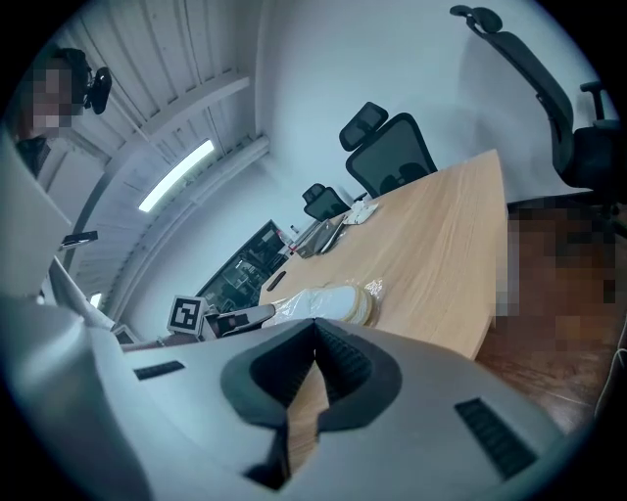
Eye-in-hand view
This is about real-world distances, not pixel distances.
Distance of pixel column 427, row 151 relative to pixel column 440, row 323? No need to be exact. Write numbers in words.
Ninety-two centimetres

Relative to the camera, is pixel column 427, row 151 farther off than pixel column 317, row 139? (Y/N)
N

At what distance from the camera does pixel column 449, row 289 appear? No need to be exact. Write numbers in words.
Fourteen centimetres

